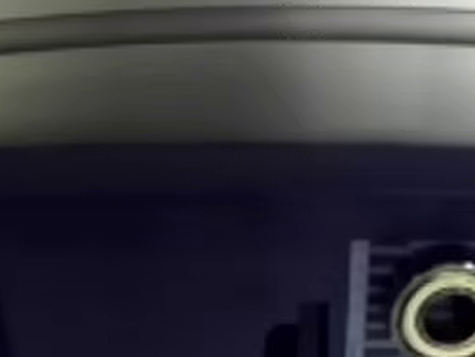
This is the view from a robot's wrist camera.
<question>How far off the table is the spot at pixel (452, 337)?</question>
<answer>1.6 centimetres</answer>
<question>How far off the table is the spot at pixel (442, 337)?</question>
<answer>1.6 centimetres</answer>
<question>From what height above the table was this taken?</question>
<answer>17.9 centimetres</answer>
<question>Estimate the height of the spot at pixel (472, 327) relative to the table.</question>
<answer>1.6 centimetres</answer>
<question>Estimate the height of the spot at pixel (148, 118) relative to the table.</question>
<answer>0.0 centimetres</answer>
